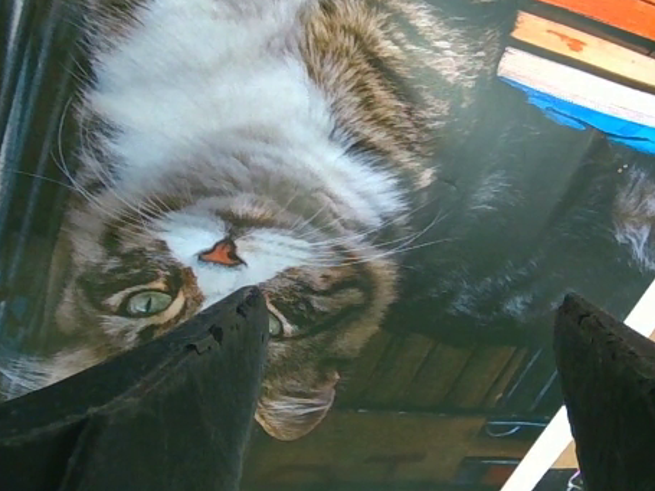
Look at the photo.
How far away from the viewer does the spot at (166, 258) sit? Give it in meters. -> Approx. 0.175 m
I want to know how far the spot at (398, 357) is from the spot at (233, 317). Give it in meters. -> Approx. 0.104 m
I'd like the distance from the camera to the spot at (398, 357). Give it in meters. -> Approx. 0.219 m
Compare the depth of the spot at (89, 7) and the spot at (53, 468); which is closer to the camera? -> The spot at (53, 468)
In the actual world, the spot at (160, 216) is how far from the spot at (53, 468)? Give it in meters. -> Approx. 0.103 m
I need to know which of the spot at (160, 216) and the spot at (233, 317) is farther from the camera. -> The spot at (160, 216)
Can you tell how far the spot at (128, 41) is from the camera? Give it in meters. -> Approx. 0.139 m
